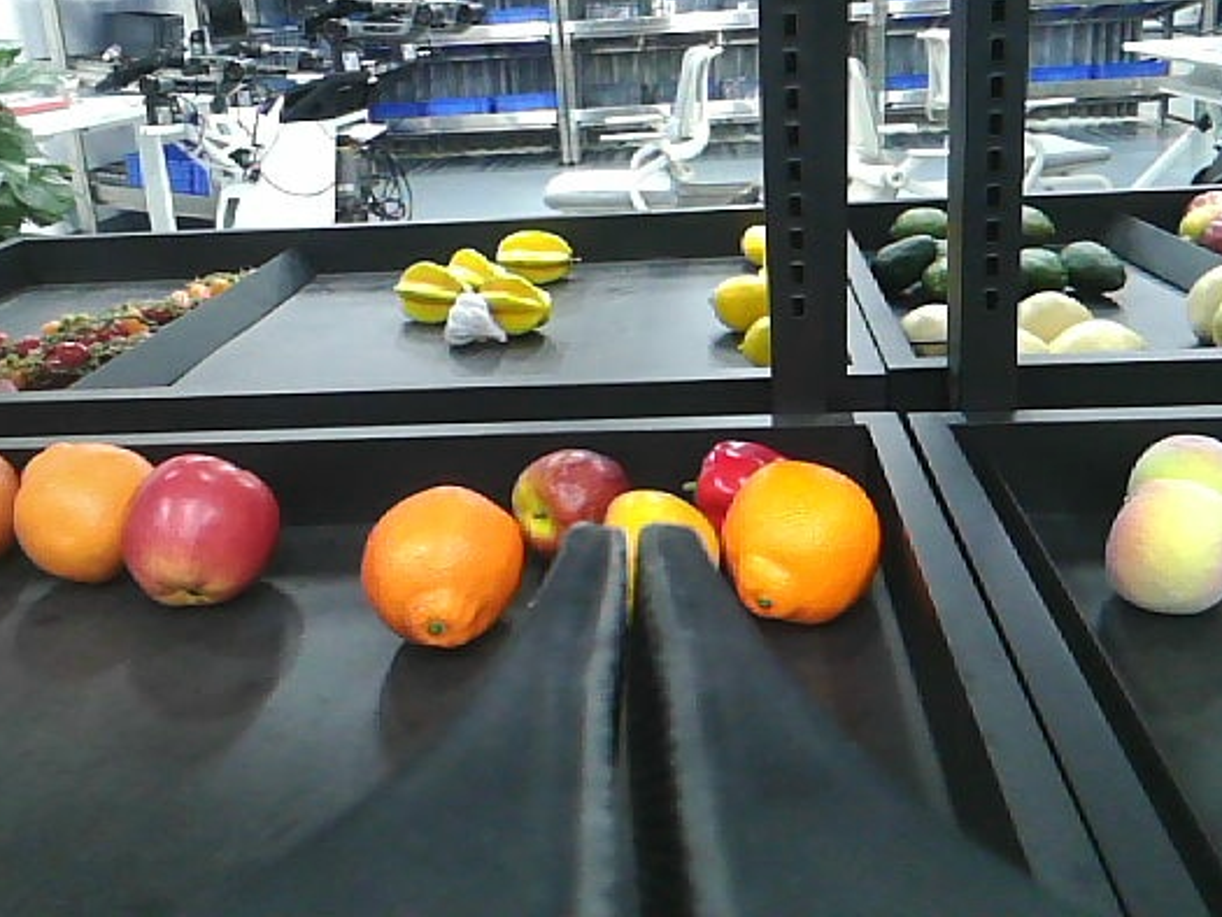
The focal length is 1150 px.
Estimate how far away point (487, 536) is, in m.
0.667
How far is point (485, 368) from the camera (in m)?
1.184
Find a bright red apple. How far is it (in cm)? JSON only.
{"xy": [201, 531], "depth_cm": 71.3}
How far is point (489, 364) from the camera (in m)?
1.201
